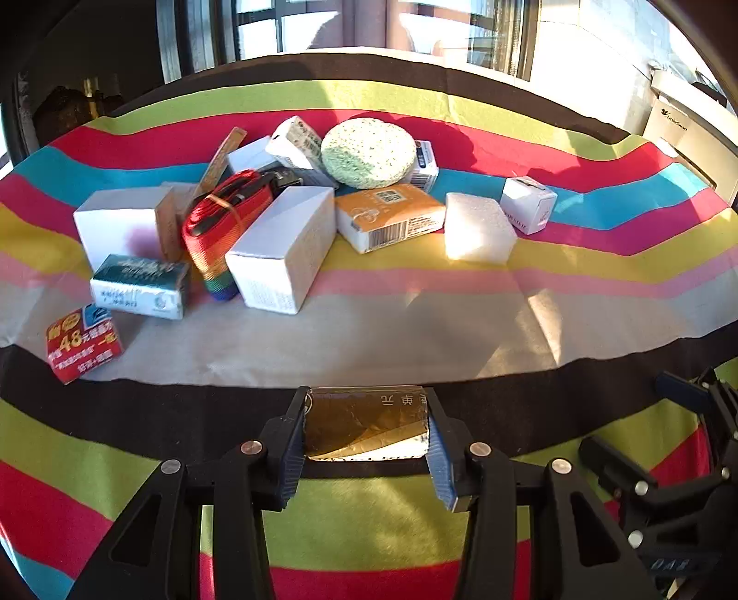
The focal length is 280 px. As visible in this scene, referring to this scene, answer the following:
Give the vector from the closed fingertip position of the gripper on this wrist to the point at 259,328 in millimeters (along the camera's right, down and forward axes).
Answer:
(-52, -30, 5)

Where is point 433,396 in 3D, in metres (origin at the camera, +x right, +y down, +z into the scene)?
(0.026, 0.030, 0.103)

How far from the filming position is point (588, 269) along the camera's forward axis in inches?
6.94

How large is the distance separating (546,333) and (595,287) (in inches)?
3.34

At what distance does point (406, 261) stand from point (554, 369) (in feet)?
0.347

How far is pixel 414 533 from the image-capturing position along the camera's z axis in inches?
3.12

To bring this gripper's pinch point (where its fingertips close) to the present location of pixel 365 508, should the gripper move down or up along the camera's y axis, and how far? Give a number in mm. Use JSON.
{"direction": "down", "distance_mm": 33}

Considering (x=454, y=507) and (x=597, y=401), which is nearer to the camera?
(x=454, y=507)

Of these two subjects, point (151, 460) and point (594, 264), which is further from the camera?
point (594, 264)

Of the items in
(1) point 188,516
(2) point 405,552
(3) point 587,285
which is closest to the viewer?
(1) point 188,516

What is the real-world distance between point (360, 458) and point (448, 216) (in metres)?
0.156

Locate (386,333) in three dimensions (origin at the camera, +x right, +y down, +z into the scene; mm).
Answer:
(10, 7, 135)

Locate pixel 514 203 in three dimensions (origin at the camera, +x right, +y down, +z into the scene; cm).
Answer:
(12.9, -9.9, 20.5)

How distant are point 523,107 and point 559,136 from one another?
6.3 centimetres

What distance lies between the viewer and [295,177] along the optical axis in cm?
18.4

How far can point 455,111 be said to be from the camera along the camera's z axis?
23.7 cm

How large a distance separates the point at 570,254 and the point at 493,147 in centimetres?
15.2

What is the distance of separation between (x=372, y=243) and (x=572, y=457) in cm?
15.7

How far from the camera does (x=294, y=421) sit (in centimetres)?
9.0

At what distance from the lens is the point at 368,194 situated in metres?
0.170

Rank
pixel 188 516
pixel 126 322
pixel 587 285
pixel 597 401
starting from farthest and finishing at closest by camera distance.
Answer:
pixel 587 285
pixel 126 322
pixel 597 401
pixel 188 516

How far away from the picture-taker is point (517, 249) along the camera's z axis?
18.5 cm

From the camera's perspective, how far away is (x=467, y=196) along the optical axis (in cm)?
18.4

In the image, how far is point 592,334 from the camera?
0.134 metres

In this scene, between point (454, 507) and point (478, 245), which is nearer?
point (454, 507)

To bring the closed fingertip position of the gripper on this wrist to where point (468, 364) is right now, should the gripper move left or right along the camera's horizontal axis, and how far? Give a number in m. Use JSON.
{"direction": "right", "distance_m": 0.048}

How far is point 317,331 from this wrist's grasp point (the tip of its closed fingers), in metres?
0.037
